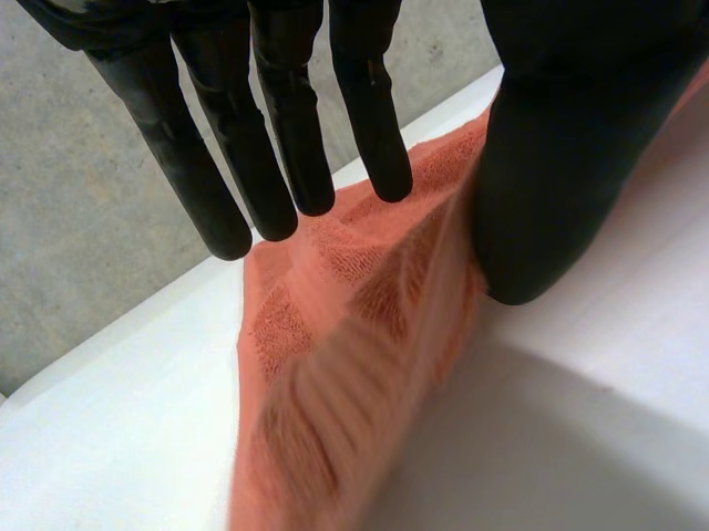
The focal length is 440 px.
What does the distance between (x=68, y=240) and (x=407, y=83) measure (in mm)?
530

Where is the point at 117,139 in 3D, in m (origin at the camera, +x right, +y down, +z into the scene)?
(-0.305, -0.166, 0.554)

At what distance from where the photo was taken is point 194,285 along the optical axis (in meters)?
0.496

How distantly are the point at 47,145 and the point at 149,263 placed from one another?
0.186 metres

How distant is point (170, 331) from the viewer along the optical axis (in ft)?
1.285

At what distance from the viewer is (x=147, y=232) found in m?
0.590

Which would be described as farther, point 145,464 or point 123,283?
point 123,283

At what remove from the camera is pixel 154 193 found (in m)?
0.582

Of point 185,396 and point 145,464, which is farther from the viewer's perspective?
point 185,396

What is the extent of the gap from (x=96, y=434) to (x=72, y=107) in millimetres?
437

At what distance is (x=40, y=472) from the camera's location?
27.4 centimetres

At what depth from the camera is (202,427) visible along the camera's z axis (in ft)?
0.719

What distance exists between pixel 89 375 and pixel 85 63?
1.249 feet

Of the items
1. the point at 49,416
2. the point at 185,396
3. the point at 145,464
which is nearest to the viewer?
the point at 145,464

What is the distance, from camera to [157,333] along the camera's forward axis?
408mm

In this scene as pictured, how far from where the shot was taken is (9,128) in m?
0.514

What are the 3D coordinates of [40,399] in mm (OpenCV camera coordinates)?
(-311, 129, 425)

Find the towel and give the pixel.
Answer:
(355, 333)
